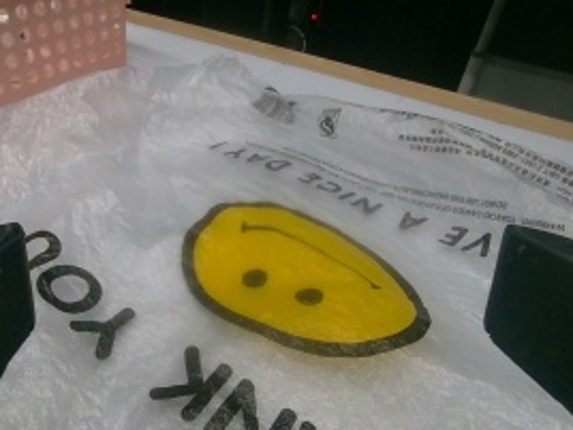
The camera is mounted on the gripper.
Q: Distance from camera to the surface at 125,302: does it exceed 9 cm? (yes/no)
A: yes
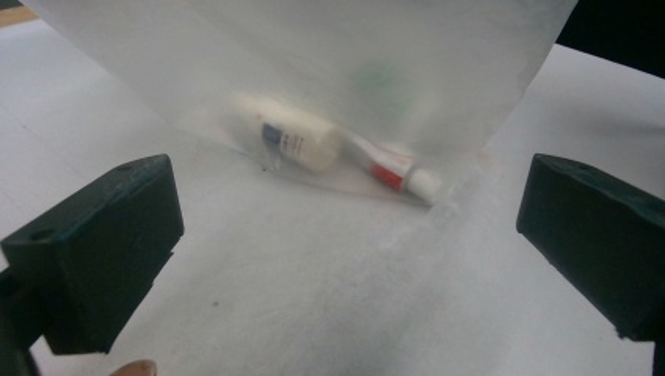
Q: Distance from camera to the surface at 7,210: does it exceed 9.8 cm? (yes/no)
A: yes
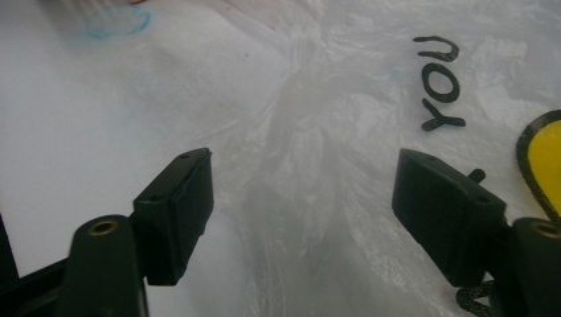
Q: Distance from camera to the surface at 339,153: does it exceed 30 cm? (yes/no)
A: no
